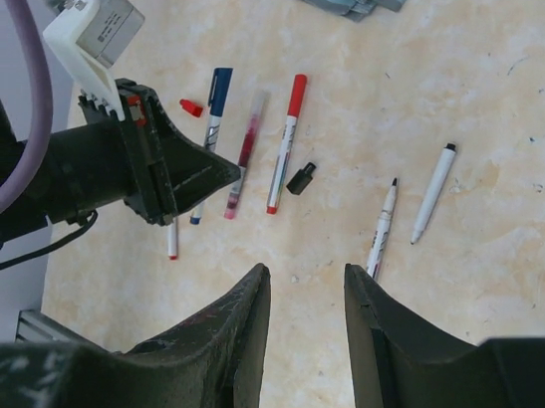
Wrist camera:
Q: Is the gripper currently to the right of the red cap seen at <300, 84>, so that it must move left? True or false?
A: true
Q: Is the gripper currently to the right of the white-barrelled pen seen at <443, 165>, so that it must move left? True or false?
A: false
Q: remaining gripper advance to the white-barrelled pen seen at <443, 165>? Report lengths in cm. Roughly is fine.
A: 15 cm
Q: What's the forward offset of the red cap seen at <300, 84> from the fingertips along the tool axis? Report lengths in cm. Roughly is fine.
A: 27 cm
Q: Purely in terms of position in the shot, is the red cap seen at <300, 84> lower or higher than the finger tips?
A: higher
